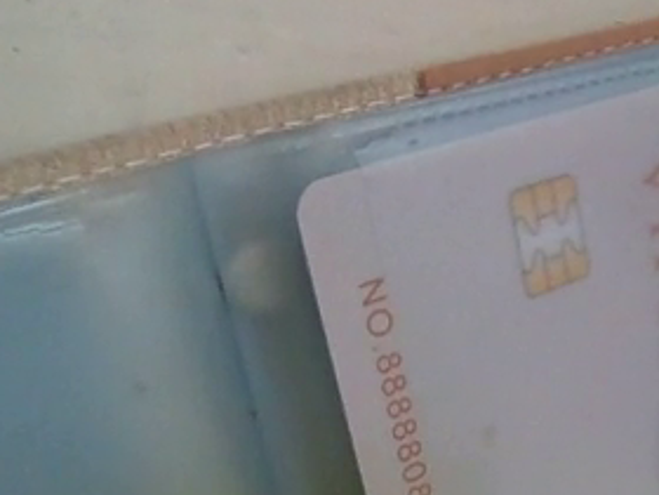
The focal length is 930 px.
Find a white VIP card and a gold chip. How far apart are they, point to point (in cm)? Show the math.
White VIP card: at (504, 408), depth: about 9.8 cm
Gold chip: at (547, 236), depth: about 9.9 cm
Gap across the image: about 1.9 cm
Depth gap = 9.9 - 9.8 = 0.1 cm
Total distance = sqrt(gap across the image^2 + depth gap^2) = sqrt(1.9^2 + 0.1^2) = 1.9 cm
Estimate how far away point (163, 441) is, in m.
0.08
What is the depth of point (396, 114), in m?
0.09
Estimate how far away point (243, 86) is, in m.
0.09
